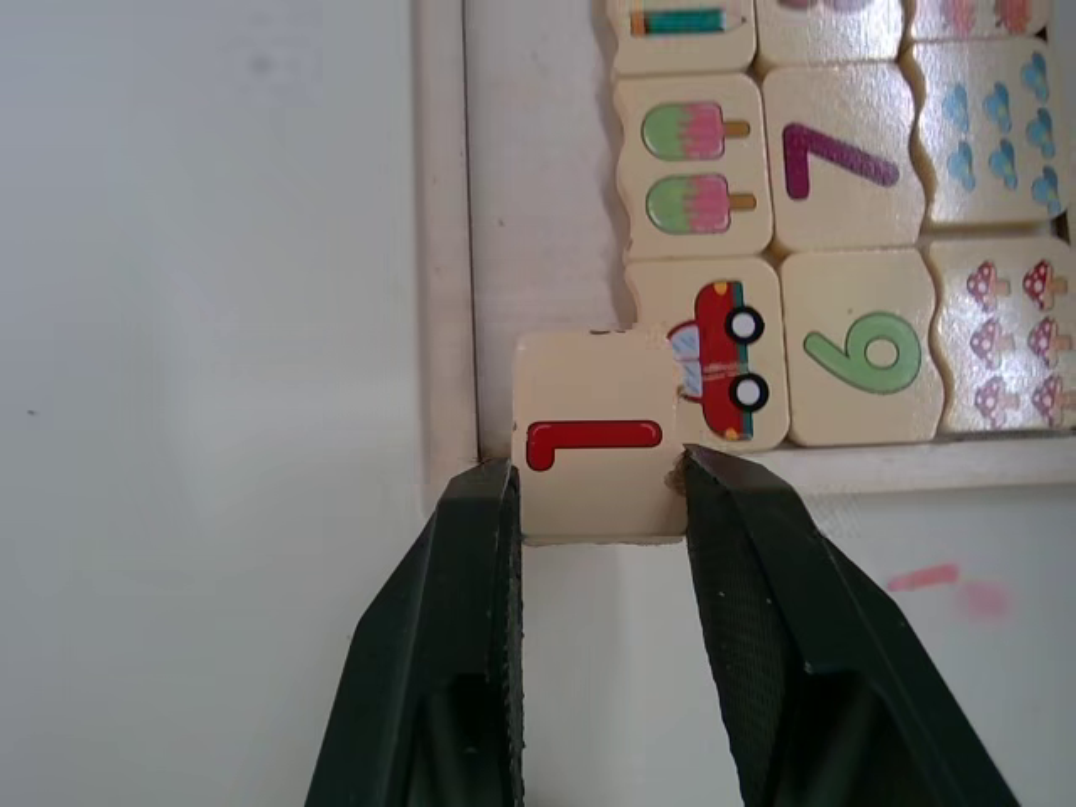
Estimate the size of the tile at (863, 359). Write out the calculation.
True size ≈ 3.5 cm
Opposite edges: (857, 252), (869, 443)
Size in pixels = √((869 - 857)² + (443 - 252)²) = 191 px
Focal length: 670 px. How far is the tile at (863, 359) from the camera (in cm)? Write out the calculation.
Distance = focal length × true size / size in pixels = 670 × 3.5 / 191 = 12.3 cm
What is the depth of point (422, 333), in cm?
12.3
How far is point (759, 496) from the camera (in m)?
0.078
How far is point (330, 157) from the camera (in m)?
0.128
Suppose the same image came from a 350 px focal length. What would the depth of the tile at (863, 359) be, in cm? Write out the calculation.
Distance = focal length × true size / size in pixels = 350 × 3.5 / 191 = 6.4 cm
